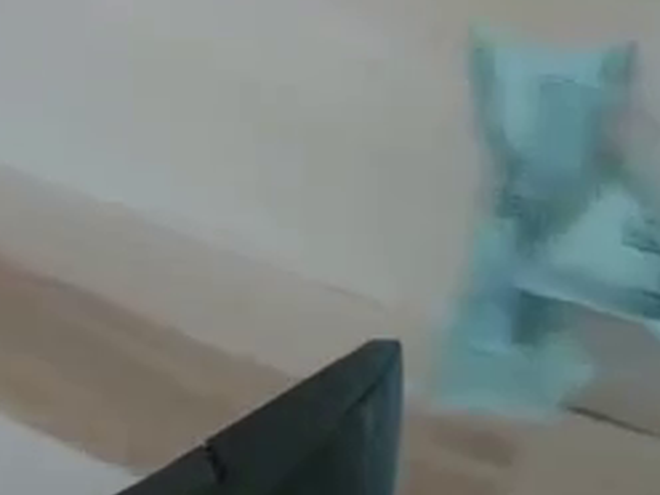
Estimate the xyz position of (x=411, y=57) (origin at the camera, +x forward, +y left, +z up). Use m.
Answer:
(0.145, -0.014, 0.032)

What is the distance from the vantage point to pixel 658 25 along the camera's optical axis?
0.420 ft

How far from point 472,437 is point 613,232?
0.135 ft

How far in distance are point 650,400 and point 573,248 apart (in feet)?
0.090

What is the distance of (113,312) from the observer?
16.8cm

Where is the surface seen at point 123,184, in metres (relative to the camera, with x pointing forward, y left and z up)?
(0.168, 0.036, 0.011)

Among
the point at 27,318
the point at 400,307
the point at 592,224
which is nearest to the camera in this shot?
the point at 592,224

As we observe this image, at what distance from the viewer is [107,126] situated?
0.557 feet

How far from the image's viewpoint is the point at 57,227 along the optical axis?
174 millimetres

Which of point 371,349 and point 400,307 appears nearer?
point 371,349

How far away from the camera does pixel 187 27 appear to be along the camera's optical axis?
16.4 cm

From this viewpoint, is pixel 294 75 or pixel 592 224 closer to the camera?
pixel 592 224

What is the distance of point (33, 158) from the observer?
0.579 ft

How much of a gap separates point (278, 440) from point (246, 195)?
8.4cm

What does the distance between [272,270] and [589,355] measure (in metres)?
0.057

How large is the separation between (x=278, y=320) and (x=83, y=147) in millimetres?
51

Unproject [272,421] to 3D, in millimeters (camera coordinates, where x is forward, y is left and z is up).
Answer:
(83, 5, -16)

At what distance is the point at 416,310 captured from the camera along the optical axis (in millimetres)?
144

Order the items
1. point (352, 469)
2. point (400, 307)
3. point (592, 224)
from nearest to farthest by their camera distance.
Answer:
point (352, 469)
point (592, 224)
point (400, 307)

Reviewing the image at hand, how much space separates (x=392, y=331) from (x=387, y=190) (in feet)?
0.077

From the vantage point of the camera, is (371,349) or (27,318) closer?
(371,349)

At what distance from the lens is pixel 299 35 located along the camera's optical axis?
154 mm

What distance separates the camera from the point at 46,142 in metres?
0.175
